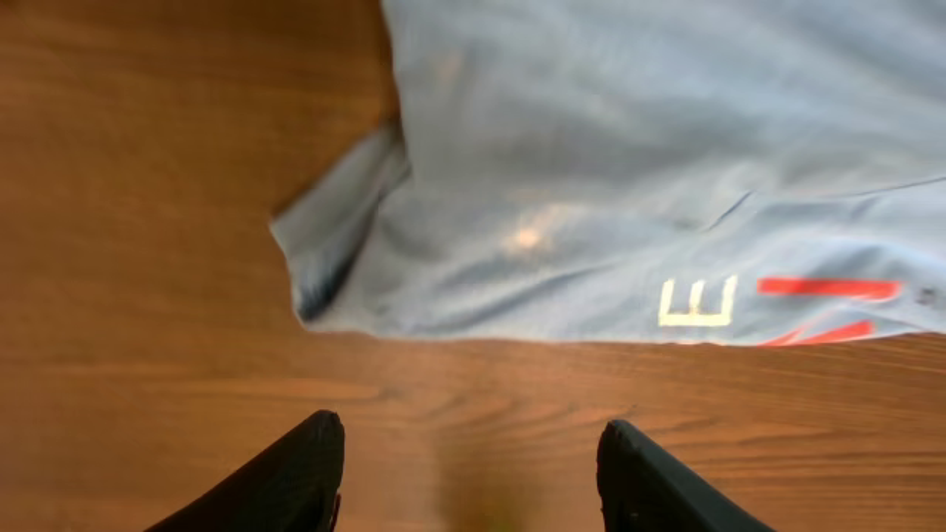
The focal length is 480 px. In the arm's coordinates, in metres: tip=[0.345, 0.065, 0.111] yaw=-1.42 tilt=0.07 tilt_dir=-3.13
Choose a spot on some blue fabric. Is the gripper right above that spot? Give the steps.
Blue fabric: pixel (648, 155)
Where the gripper would land: (476, 203)
Error right in the image ≈ 0.067 m
Error up in the image ≈ 0.021 m
Image right, in the arm's axes = (cos(yaw), sin(yaw)) = (cos(-1.42), sin(-1.42)) = (0.150, -0.989)
Image up, in the arm's axes = (-sin(yaw), cos(yaw)) = (0.989, 0.150)
Move = error right · image right + error up · image up = 0.067 · (0.150, -0.989) + 0.021 · (0.989, 0.150) = (0.031, -0.063) m
Target = tip + move = (0.345, 0.065) + (0.031, -0.063) = (0.376, 0.002) m
Distance to move = √(0.031² + (-0.063)²) = 0.070 m
Lined up (within 0.02 m)? 0.070 ≥ 0.02, so no
